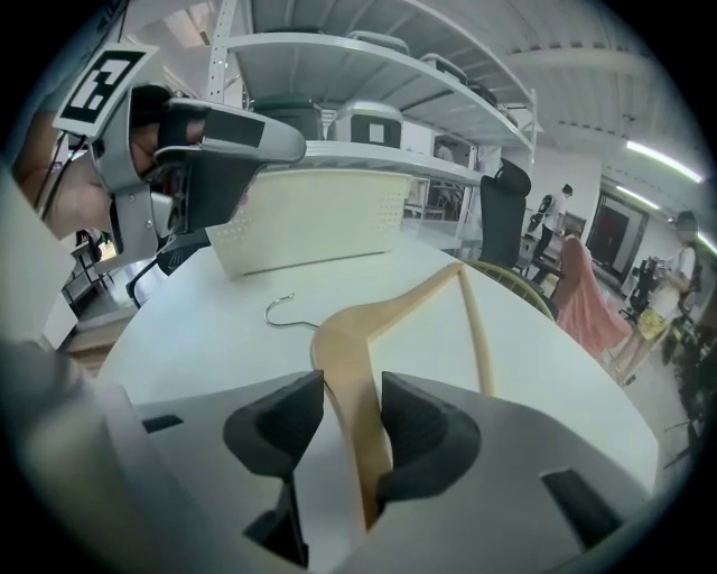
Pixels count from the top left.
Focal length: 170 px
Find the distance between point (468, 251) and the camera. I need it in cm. Point (468, 251) sits about 100.1cm away.
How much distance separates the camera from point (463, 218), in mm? Somewhere near 1579mm.
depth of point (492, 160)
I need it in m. 1.123m.
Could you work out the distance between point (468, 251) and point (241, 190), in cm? I get 124.5cm.
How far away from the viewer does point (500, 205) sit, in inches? About 27.0in from the camera.
